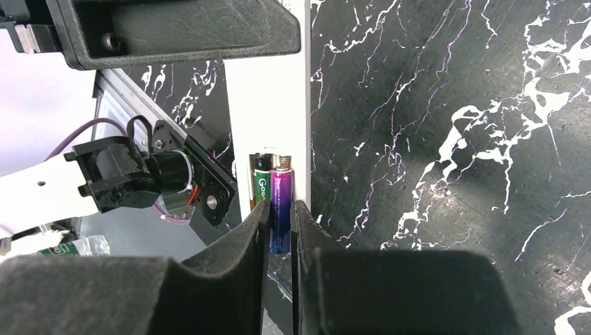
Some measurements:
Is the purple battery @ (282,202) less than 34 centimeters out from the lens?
yes
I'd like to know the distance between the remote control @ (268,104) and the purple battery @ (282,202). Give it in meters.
0.045 meters
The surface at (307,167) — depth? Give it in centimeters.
14.4 centimeters
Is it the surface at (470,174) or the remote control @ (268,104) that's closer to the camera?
the remote control @ (268,104)
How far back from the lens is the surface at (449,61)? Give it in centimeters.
25.0 centimeters
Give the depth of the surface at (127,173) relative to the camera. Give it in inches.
13.9 inches
